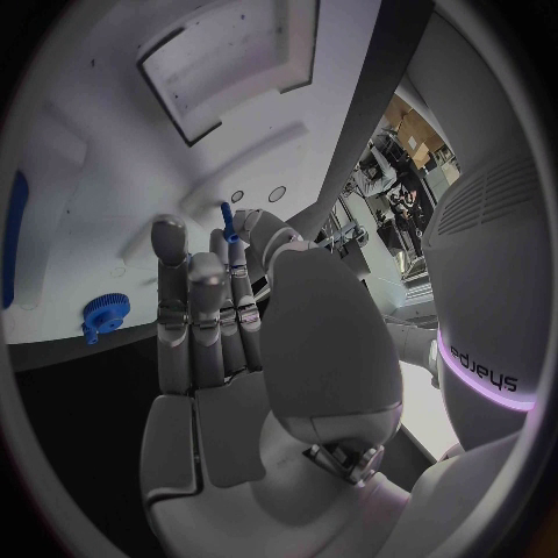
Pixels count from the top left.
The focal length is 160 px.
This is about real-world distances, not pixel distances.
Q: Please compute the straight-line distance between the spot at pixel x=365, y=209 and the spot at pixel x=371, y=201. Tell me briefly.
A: roughly 0.27 m
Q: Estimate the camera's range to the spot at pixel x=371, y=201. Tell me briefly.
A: Depth: 2.47 m.
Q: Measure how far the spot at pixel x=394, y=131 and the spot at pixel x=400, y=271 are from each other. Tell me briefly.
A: About 2.44 m, straight-line.
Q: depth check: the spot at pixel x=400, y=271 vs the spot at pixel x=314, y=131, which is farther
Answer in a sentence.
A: I think the spot at pixel x=400, y=271.
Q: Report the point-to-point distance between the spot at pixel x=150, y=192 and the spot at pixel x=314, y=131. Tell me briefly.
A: Straight line: 0.13 m.
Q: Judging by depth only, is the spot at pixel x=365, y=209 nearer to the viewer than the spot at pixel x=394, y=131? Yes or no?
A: no
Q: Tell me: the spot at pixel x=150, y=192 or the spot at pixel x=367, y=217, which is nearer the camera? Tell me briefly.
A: The spot at pixel x=150, y=192, by the look of it.
